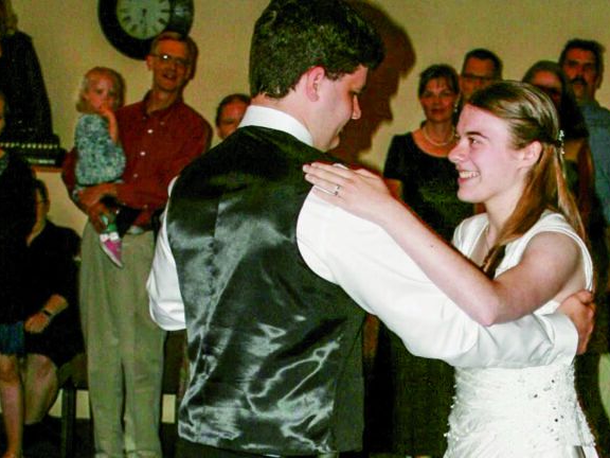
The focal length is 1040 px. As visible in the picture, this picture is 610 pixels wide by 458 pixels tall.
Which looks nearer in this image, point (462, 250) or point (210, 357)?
point (210, 357)

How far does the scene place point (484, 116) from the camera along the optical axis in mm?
2465

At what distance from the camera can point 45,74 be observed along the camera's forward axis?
6096mm

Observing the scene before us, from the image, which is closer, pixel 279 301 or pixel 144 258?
pixel 279 301

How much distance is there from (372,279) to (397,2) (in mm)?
4258

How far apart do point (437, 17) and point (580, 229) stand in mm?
3509

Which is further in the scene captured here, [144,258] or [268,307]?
[144,258]

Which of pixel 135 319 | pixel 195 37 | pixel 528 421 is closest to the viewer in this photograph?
pixel 528 421

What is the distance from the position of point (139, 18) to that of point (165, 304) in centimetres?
414

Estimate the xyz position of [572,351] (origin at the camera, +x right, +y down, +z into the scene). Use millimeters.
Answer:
(569, 260, 2189)

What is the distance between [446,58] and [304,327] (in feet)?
13.6

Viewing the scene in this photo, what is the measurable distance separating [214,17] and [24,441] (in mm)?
2561

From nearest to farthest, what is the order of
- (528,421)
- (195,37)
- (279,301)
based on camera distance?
(279,301), (528,421), (195,37)

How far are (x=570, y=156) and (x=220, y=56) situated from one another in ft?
7.49

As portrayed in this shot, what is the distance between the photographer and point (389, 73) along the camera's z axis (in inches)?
231

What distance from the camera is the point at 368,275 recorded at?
1.81m

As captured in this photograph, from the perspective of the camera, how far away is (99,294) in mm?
4659

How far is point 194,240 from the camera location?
1926 mm

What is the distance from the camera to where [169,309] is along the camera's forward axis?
7.11 ft

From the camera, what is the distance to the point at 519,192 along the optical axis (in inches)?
98.4

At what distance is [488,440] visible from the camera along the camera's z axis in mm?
2346

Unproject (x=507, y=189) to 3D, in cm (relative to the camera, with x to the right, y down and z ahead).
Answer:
(49, -10, 249)

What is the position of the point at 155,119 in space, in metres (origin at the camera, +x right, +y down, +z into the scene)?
(-0.70, -0.51, 4.85)
